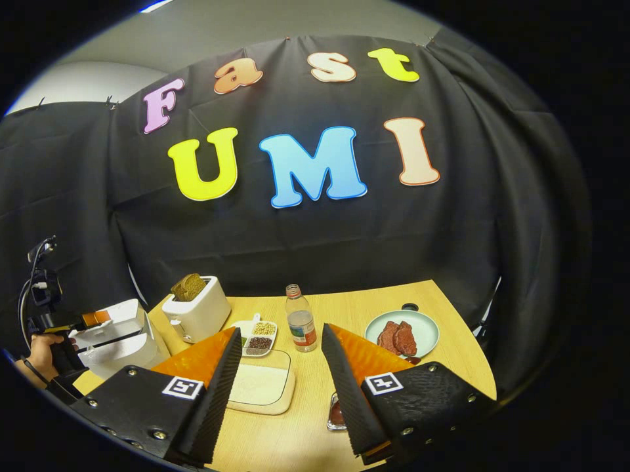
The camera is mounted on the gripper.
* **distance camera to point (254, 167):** 0.709 metres
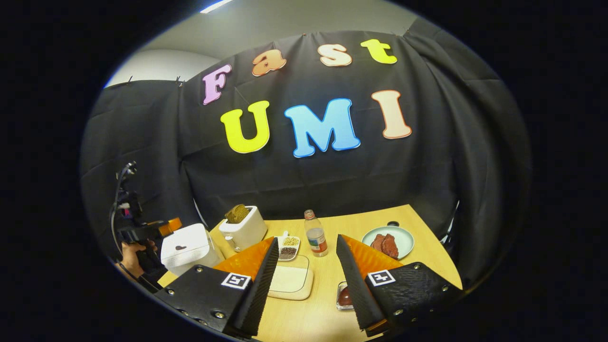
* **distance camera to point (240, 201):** 0.907 metres
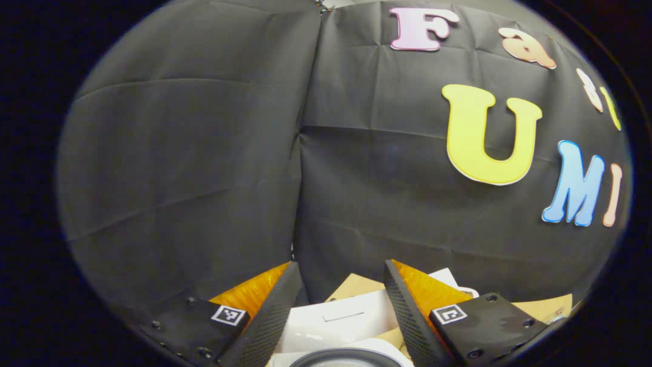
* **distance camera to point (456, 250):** 0.507 metres
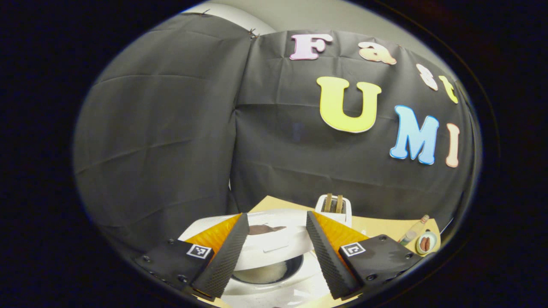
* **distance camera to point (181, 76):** 0.463 metres
